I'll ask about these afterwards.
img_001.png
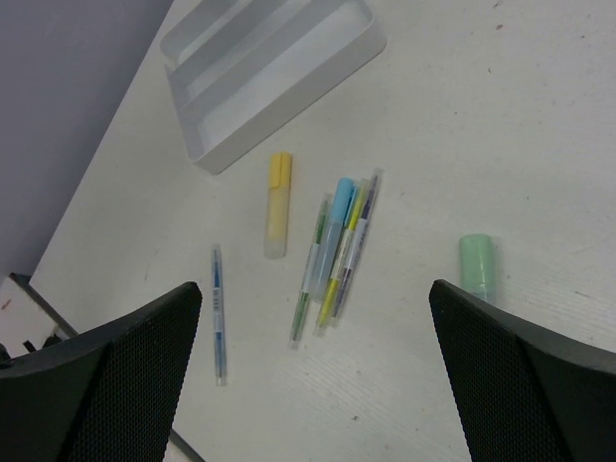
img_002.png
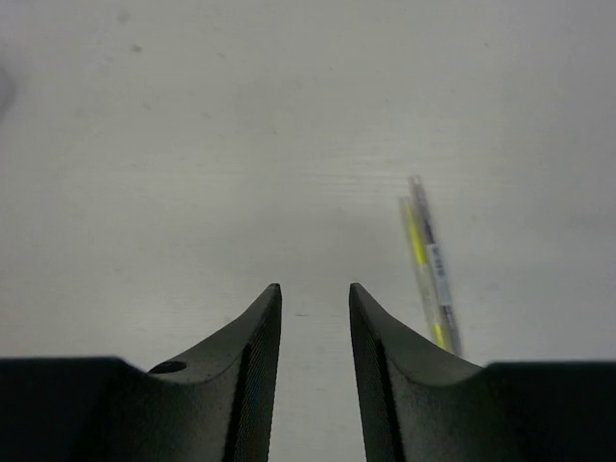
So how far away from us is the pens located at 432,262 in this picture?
The pens located at 432,262 sits about 298 mm away.

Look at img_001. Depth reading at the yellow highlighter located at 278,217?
The camera is 408 mm from the yellow highlighter located at 278,217.

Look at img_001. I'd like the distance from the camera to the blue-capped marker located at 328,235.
Around 368 mm.

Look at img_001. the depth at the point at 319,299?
364 mm from the camera.

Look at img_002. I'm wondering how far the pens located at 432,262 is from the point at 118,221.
Around 257 mm.

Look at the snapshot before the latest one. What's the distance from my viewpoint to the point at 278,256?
It's about 402 mm away.

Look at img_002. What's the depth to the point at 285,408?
I'd estimate 322 mm.

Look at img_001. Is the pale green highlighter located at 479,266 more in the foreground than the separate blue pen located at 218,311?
yep

